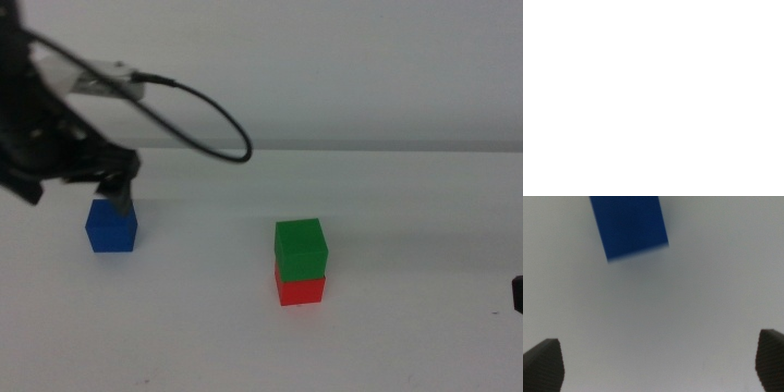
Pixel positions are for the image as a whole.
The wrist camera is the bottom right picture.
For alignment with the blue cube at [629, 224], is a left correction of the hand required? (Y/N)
Y.
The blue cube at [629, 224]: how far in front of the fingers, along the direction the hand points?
Around 9.4 cm to go.
